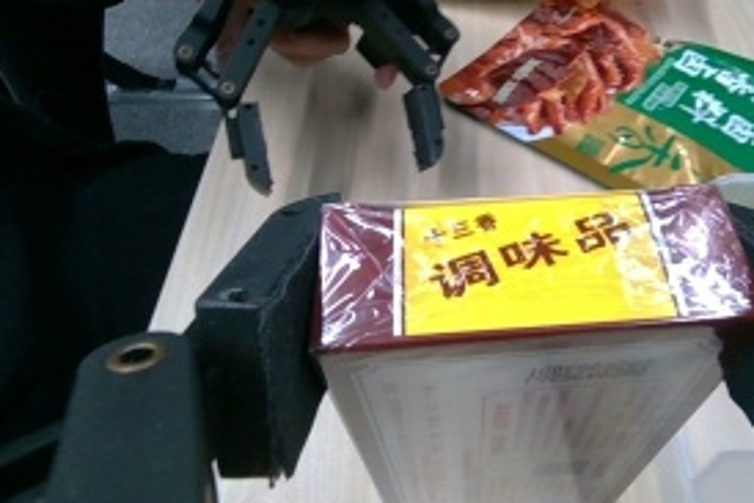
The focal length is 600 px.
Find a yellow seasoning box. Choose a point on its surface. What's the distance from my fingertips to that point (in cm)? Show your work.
Where the fingertips would meet: pixel (506, 227), depth ~ 11.2 cm
Yellow seasoning box: pixel (529, 322), depth ~ 6.4 cm
Ahead = object depth - fingertip depth = 6.4 - 11.2 = -4.8 cm
Right of the fingertips ~ -0.1 cm
Down from the fingertips ~ 0.8 cm
Total distance = sqrt(ahead**2 + right**2 + down**2) = sqrt((-4.8)**2 + (-0.1)**2 + 0.8**2) = 4.9 cm
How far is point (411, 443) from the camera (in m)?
0.09
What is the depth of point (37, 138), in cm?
38.7
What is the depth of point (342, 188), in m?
0.33
